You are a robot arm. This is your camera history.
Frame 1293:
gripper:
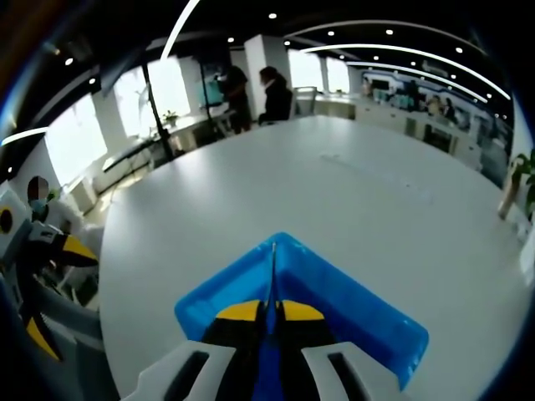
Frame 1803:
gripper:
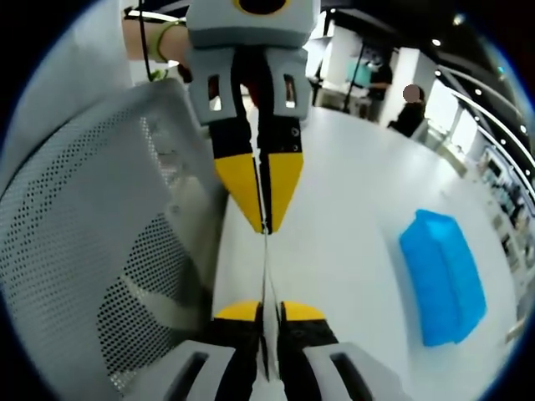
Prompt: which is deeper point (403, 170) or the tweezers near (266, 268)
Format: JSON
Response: {"result": "point (403, 170)"}

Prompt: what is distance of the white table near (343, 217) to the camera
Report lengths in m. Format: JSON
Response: {"result_m": 0.207}

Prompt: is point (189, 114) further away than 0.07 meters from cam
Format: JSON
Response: {"result": true}

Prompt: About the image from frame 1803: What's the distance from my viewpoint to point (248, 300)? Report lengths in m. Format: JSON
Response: {"result_m": 0.132}

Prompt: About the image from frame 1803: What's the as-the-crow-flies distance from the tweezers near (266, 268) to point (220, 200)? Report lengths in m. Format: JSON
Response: {"result_m": 0.113}

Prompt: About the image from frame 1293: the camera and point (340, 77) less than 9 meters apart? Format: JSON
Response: {"result": true}

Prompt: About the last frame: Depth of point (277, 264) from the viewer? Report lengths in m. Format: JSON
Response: {"result_m": 0.158}

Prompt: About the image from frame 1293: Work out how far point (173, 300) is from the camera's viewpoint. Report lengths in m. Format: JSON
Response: {"result_m": 0.173}

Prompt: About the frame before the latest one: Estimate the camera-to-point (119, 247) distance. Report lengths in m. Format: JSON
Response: {"result_m": 0.253}

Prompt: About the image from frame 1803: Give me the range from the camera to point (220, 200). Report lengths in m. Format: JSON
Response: {"result_m": 0.223}

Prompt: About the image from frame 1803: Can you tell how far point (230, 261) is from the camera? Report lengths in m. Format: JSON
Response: {"result_m": 0.154}

